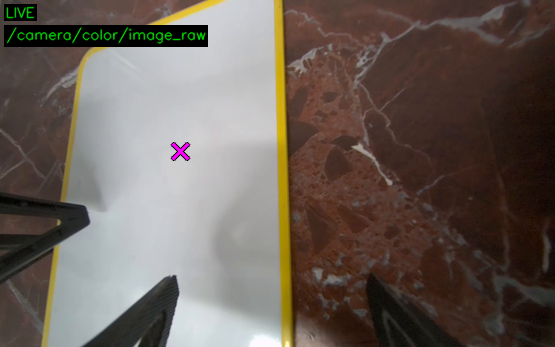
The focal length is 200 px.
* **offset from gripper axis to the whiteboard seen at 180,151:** 7.0cm to the left; 3.7cm up.
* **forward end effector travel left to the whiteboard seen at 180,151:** 7.5cm.
